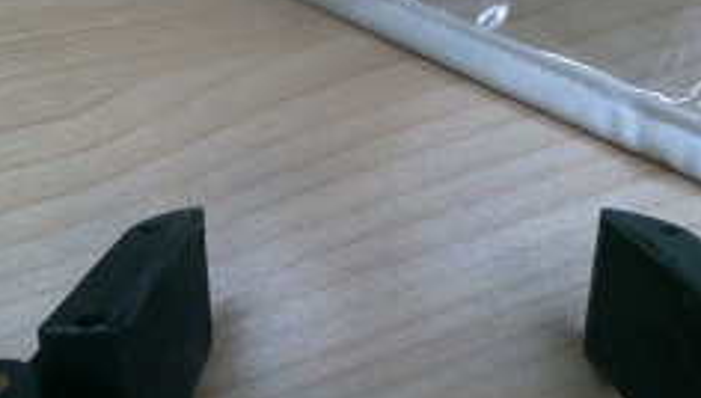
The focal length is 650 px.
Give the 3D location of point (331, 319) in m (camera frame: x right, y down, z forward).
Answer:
(-0.004, 0.026, 0.140)

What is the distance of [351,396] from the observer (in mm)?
131

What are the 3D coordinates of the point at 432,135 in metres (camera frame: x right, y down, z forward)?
(0.023, -0.018, 0.183)

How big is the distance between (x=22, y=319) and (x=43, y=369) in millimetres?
75

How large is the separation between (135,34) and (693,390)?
0.534ft

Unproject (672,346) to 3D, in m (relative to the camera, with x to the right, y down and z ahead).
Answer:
(0.045, 0.021, 0.090)

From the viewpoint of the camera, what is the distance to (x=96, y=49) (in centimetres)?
17.7

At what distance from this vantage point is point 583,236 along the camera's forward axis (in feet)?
0.559

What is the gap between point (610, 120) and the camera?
19.2 centimetres

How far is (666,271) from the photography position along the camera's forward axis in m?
0.092

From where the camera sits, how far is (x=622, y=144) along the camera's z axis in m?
0.194

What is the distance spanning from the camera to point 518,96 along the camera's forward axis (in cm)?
19.8

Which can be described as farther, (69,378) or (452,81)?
(452,81)

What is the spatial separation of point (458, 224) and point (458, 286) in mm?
19

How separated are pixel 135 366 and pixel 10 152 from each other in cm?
10.4

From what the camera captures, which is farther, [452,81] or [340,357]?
[452,81]

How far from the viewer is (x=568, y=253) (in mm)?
165

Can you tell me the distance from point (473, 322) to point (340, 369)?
1.31 inches

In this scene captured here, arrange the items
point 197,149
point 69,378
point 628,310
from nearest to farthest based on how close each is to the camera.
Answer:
point 69,378
point 628,310
point 197,149

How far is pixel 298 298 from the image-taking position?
0.142 metres

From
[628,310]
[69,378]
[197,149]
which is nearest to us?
[69,378]

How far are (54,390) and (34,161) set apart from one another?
0.324 ft
